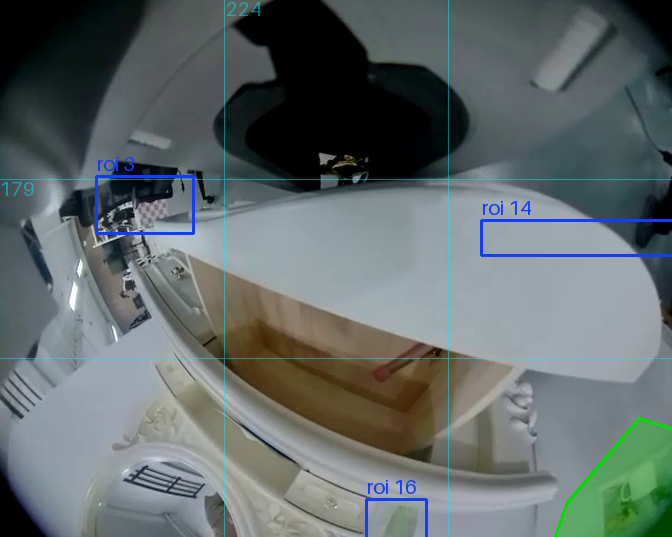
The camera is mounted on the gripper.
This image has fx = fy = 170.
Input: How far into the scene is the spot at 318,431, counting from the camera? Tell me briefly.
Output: 122 millimeters from the camera.
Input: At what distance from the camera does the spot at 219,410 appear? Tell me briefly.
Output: Roughly 367 millimeters from the viewpoint.
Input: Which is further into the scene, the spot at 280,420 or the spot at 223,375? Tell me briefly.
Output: The spot at 223,375, I'd say.
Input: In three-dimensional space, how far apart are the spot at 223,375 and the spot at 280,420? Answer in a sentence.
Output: It comes to 95 millimeters.
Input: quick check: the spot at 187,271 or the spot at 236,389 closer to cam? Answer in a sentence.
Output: The spot at 236,389 is the nearer one.
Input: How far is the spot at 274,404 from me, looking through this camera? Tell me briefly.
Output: 149 millimeters from the camera.
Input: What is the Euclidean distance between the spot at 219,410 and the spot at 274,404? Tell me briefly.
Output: approx 442 millimeters
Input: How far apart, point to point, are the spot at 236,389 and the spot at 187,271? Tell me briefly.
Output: Approximately 342 millimeters.
